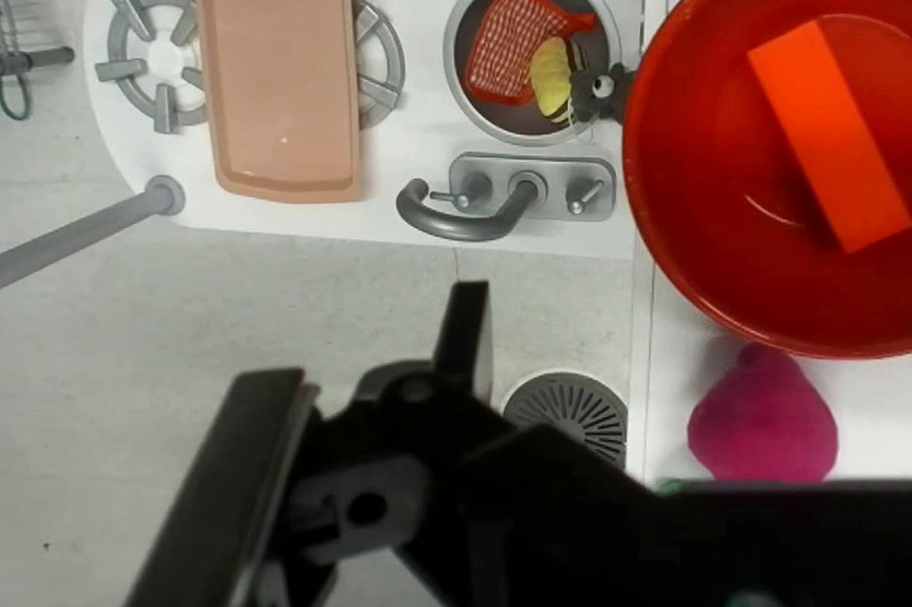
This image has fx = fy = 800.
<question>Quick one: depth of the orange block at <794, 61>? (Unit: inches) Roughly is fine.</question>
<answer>Maybe 12 inches.</answer>
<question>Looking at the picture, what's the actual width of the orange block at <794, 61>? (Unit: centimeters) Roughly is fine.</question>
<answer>3 centimeters</answer>
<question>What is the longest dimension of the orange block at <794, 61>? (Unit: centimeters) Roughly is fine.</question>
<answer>9 centimeters end to end.</answer>
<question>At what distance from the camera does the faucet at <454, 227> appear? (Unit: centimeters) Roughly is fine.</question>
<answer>It's about 61 centimeters away.</answer>
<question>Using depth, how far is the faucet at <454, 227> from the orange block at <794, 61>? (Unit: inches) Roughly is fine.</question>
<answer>Just about 14 inches.</answer>
